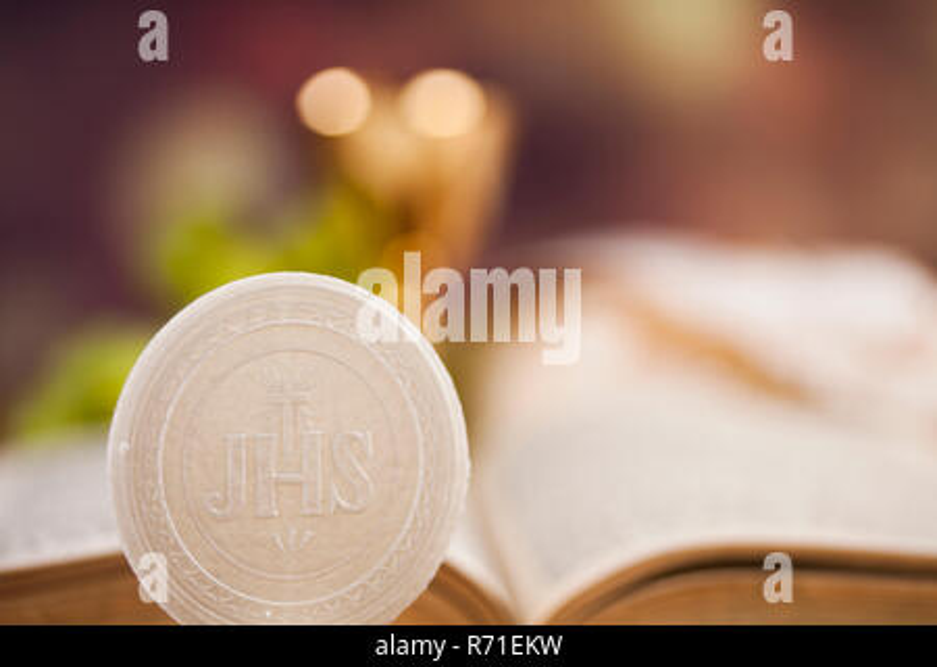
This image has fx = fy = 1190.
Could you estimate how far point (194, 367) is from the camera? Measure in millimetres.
230 mm
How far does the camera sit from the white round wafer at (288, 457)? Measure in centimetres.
23.3 cm
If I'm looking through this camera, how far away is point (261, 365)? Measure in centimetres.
23.2 cm
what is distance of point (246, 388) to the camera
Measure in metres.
0.232 m
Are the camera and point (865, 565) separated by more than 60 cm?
no
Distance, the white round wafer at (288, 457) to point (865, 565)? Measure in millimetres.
122 mm
